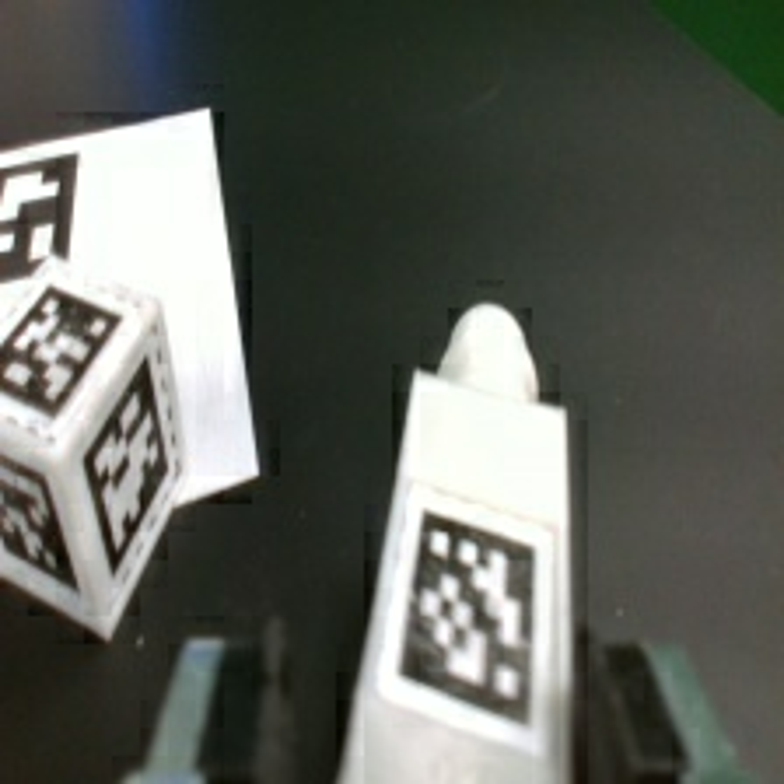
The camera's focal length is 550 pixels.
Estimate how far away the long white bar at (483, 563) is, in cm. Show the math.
Real size: about 3.1 cm
Opposite edges: (383, 563), (568, 563)
Apparent size = 568 - 383 = 185 px
Depth = focal length * real size / apparent size = 550 * 3.1 / 185 = 9.2 cm
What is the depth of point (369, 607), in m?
0.125
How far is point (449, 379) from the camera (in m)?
0.123
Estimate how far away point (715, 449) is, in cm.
15.1
